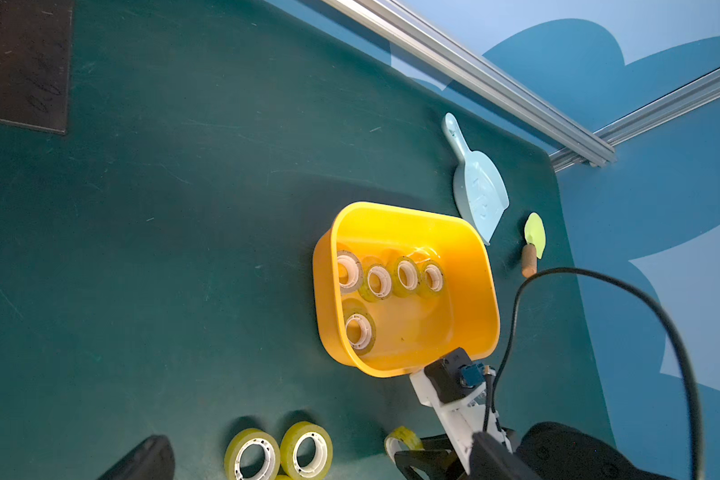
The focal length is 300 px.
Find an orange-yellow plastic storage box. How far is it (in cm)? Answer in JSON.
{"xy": [423, 326], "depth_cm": 39.5}
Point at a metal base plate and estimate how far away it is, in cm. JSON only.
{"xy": [7, 84], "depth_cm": 23.5}
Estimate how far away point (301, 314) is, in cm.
31.8
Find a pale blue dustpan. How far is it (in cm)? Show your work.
Pixel: (477, 183)
Edges: (454, 117), (493, 232)
Span in the image = sqrt((493 - 454)^2 + (232 - 117)^2) = 121 px
Physical span ≈ 18.9 cm
Depth = focal length * physical span / span in the image = 300 * 18.9 / 121 = 46.9 cm
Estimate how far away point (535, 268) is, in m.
0.526
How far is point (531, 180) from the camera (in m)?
0.639
